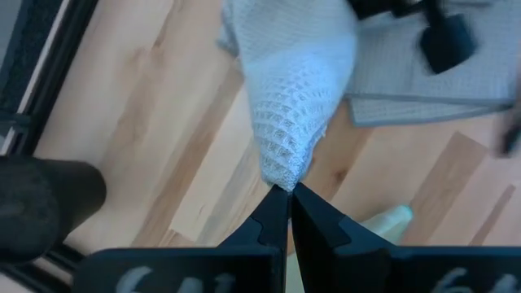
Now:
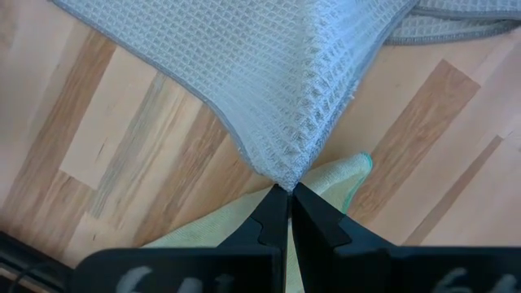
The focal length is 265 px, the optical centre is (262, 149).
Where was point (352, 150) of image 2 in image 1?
[394, 204]
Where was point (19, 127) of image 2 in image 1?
[142, 197]
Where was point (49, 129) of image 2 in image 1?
[163, 197]
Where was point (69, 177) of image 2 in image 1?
[175, 234]
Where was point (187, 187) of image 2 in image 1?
hidden
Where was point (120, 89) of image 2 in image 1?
[217, 166]
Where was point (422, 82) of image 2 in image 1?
[442, 148]
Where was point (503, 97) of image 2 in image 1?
[509, 155]
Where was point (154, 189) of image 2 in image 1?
hidden
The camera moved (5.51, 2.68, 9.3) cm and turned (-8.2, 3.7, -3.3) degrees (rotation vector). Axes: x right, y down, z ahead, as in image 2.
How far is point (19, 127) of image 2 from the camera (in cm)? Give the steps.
Same point in image 1: (142, 197)
Lens distortion: small
Corrected for the turn = (142, 197) rotated by (8.2, -3.7, 3.3) degrees = (121, 152)
Disparity in x = 121 - 19 = 102 px
Pixels from centre = 121 - 262 = -141 px
Depth = (focal length × move right - pixels from centre × move ahead) / disparity = (265 × 5.51 - (-141) × 9.3) / 102 = (1460.15 - (-1311.3)) / 102 = 2771.45 / 102 = 27.2 cm
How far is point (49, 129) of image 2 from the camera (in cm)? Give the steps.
Same point in image 1: (163, 197)
Lens distortion: small
Corrected for the turn = (163, 197) rotated by (8.2, -3.7, 3.3) degrees = (143, 153)
Disparity in x = 143 - 49 = 94 px
Pixels from centre = 143 - 262 = -119 px
Depth = (focal length × move right - pixels from centre × move ahead) / disparity = (265 × 5.51 - (-119) × 9.3) / 94 = (1460.15 - (-1106.7)) / 94 = 2566.85 / 94 = 27.3 cm
